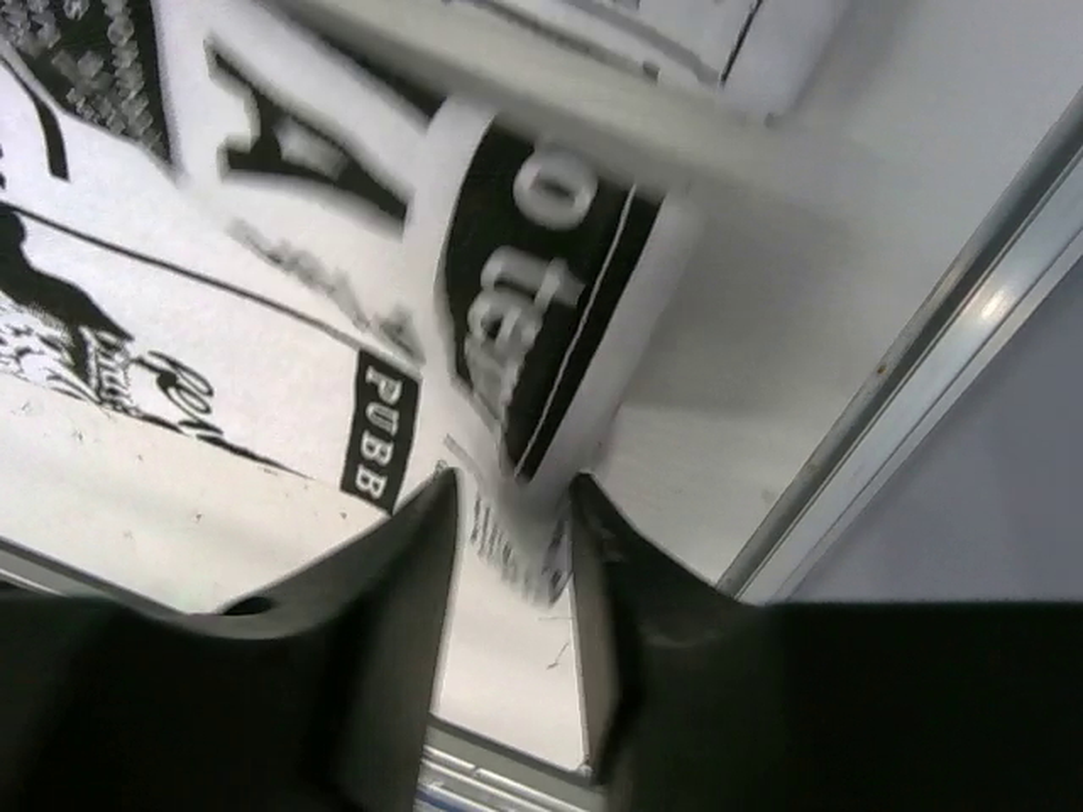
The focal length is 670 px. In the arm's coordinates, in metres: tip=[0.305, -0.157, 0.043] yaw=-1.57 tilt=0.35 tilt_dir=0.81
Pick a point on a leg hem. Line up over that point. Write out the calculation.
Leg hem: at (542, 339)
Where the gripper would land: (537, 436)
Offset right in the image ≈ 0.001 m
Offset up in the image ≈ 0.028 m
Image right, in the arm's axes = (cos(yaw), sin(yaw)) = (cos(-1.57), sin(-1.57)) = (0.001, -1.000)
Image up, in the arm's axes = (-sin(yaw), cos(yaw)) = (1.000, 0.001)
Move = offset right × image right + offset up × image up = 0.001 × (0.001, -1.000) + 0.028 × (1.000, 0.001) = (0.028, -0.001) m
Goal = tip + move = (0.305, -0.157) + (0.028, -0.001) = (0.333, -0.158) m
Distance to move = √(0.028² + (-0.001)²) = 0.028 m
Lined up before the move (within 0.02 m)? 0.028 ≥ 0.02, so no
